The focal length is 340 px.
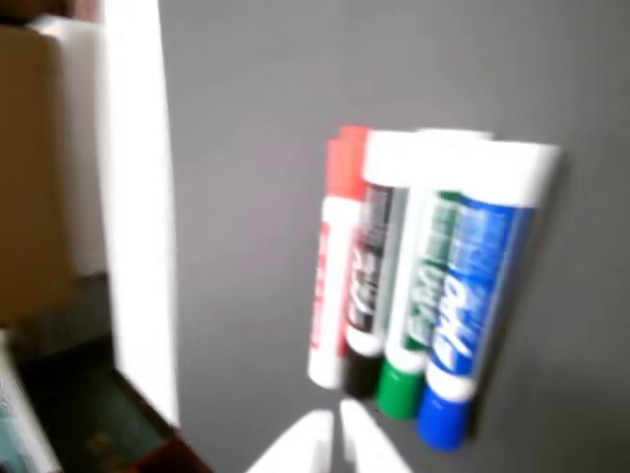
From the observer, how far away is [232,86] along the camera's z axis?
0.603ft

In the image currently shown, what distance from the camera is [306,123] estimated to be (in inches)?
6.03

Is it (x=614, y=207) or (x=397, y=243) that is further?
(x=397, y=243)

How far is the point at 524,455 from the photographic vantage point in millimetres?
119

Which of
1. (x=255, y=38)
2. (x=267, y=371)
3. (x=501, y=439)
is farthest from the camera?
(x=267, y=371)

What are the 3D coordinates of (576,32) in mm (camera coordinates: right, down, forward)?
(66, -52, 84)

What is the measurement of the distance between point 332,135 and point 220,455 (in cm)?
30.1

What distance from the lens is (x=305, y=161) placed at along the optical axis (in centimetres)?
15.8

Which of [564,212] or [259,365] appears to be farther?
[259,365]

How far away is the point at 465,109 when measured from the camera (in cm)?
10.7

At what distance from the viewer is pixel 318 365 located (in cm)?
16.7

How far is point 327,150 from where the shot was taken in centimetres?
14.8

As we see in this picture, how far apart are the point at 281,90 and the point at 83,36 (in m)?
0.512

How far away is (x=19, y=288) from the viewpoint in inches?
20.94

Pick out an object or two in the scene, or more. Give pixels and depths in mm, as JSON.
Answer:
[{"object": "black marker", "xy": [367, 267], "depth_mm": 133}]

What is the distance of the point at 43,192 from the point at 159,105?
41.4cm

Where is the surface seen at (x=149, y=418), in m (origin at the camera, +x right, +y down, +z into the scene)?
(-0.779, 0.841, 1.628)

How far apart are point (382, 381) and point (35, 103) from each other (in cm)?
61.4
